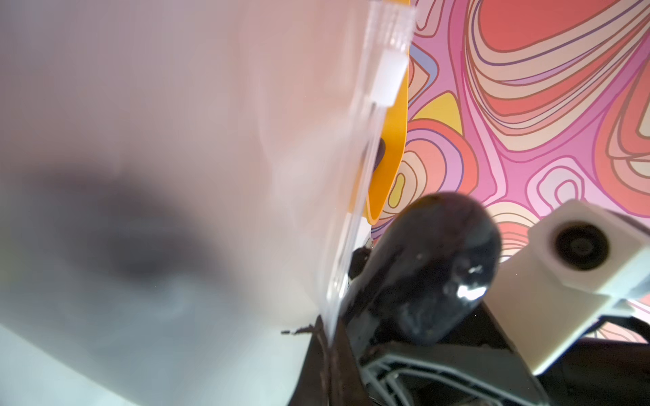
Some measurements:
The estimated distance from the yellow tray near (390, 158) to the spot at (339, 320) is 391 millimeters.
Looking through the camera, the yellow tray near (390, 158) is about 441 millimeters away.
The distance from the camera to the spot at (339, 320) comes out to 88 millimeters.
